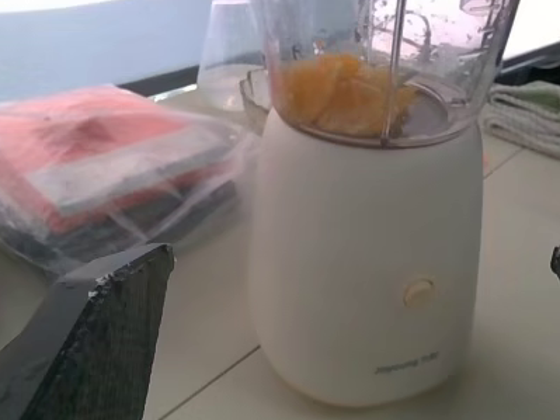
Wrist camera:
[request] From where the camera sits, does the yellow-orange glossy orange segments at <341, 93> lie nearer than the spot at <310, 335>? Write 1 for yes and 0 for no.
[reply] 1
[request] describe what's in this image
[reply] A white blender with orange fruit pieces in its clear jar stands on a light tiled surface, with a plastic-wrapped red and dark item to its left and a folded cloth behind it on the right.
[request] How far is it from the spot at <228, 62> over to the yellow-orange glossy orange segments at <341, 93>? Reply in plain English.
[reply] approx 44.7 cm
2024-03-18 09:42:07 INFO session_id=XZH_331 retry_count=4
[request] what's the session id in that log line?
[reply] The session id is XZH_331.
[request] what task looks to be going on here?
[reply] Making juice or blending fruit
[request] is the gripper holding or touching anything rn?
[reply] No, the gripper is open and doesn't appear to be holding anything.
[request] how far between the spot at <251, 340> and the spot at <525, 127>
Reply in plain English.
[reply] I'd say 40.5 cm.
